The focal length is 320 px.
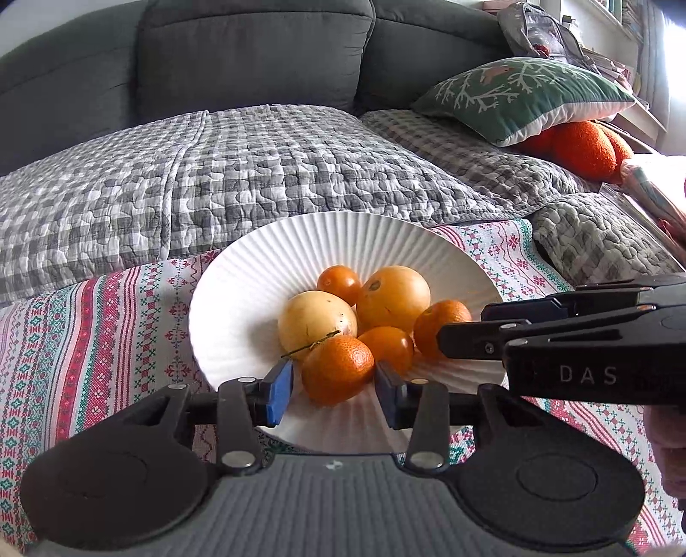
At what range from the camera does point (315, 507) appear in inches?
1.89

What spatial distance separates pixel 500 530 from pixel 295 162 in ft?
1.132

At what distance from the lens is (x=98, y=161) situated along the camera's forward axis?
343mm

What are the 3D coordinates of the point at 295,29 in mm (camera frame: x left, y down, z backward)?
(89, -611, -548)

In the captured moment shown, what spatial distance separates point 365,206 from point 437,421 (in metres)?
0.264

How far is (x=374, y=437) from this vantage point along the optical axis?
13.9 cm

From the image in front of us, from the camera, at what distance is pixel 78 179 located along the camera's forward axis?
29.4 cm

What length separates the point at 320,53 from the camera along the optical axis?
0.592 metres

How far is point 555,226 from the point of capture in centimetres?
30.4

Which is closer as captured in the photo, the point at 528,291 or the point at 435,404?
the point at 435,404

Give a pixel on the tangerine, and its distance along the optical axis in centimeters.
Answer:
(338,369), 14.5 centimeters

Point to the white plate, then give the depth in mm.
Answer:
(240,274), 225 mm

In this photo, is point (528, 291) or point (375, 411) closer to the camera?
point (375, 411)

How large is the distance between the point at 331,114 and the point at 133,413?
0.677 metres

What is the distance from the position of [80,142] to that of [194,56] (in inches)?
13.51

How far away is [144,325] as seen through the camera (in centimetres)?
21.5

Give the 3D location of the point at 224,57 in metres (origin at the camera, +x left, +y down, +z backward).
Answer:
(0.247, -0.535, -0.546)

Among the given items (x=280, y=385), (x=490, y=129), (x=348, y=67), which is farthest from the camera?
(x=348, y=67)

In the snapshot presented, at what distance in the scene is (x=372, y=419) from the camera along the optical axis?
153mm
